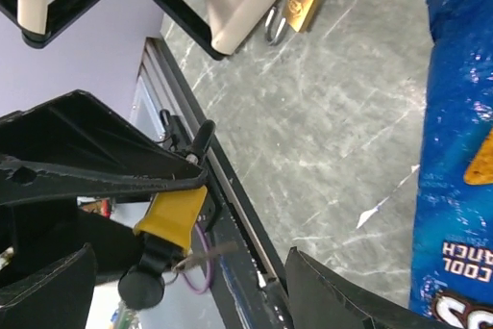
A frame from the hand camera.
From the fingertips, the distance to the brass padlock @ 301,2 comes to 285 mm.
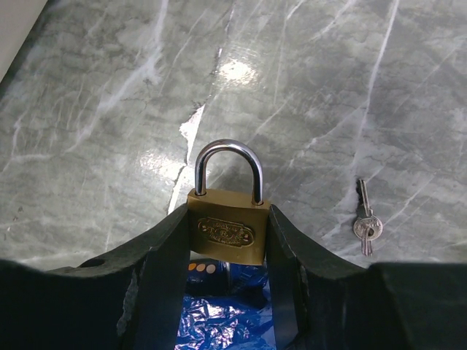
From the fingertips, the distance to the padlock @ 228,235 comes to 21 mm.
